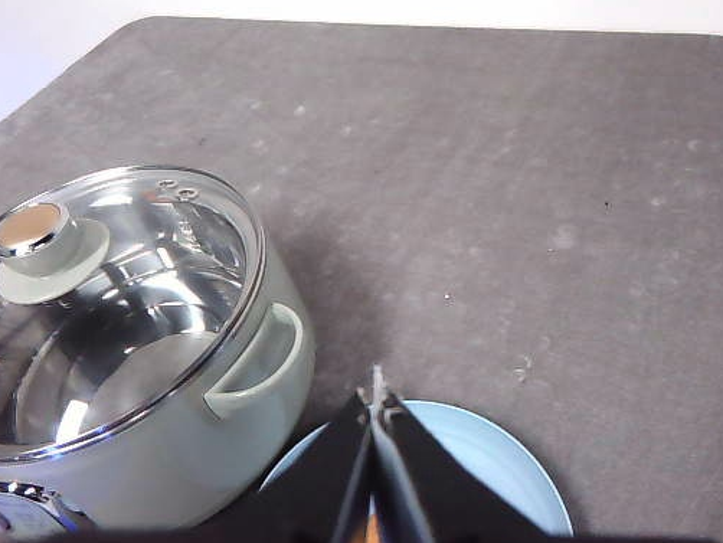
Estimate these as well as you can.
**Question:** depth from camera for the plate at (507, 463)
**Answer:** Approximately 40.3 centimetres

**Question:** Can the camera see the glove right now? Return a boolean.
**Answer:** False

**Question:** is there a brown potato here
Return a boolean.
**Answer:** False

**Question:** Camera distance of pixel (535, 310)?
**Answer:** Approximately 49.5 centimetres

